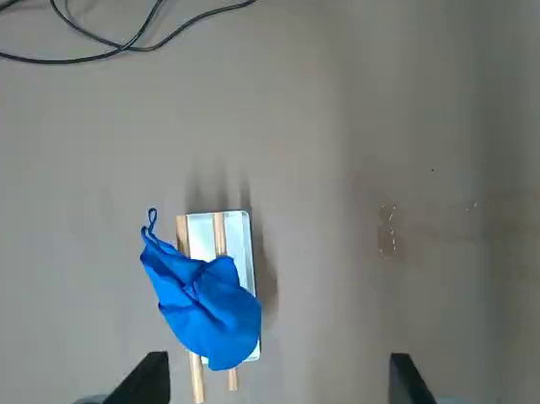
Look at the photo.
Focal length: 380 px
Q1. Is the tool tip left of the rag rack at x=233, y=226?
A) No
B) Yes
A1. A)

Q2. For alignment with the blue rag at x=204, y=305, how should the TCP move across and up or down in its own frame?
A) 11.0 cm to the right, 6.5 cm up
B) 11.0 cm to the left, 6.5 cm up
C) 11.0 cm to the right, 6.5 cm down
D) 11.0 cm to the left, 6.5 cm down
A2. D)

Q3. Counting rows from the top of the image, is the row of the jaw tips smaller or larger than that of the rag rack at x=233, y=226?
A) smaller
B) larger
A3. B)

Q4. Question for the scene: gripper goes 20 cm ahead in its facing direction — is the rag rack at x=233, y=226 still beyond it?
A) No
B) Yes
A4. B)

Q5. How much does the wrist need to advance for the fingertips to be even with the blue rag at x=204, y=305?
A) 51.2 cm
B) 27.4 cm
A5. B)

